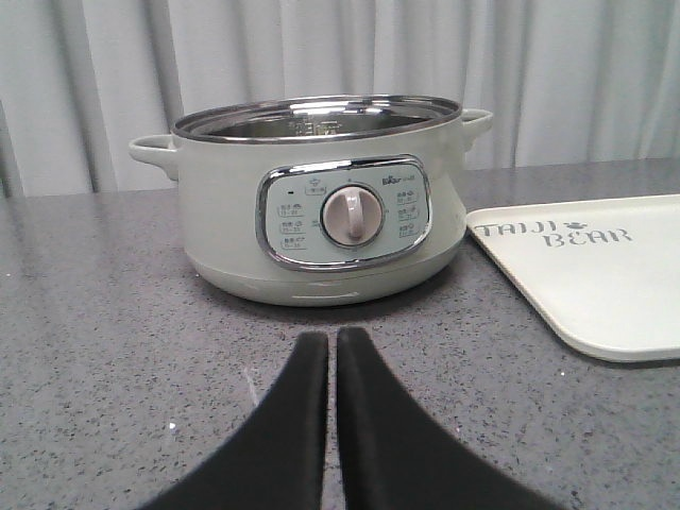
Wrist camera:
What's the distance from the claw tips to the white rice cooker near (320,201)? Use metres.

Around 0.225 metres.

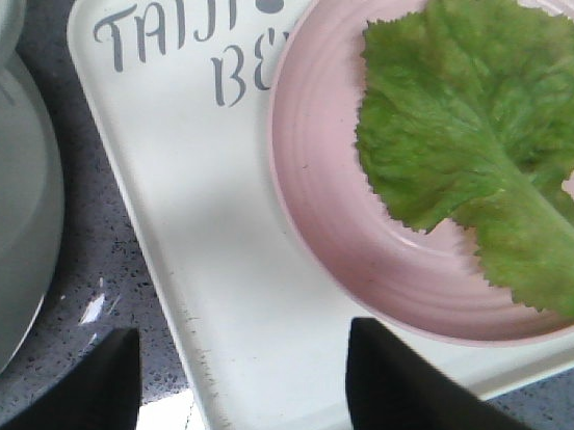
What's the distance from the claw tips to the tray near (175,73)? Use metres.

Around 0.194 metres.

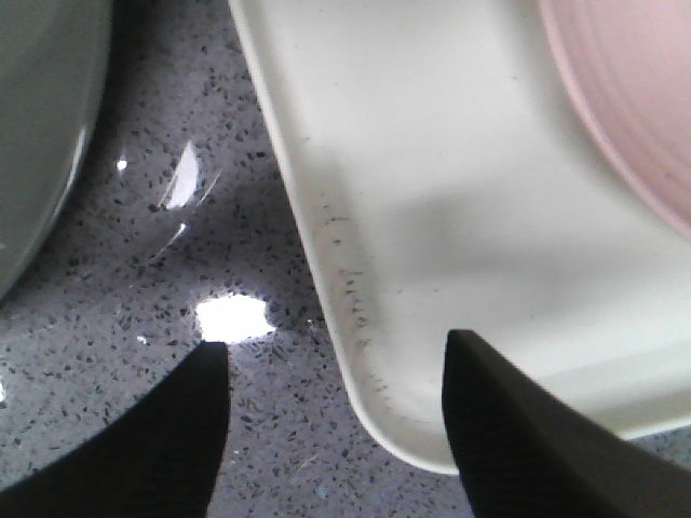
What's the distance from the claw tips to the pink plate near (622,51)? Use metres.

Around 0.118 metres.

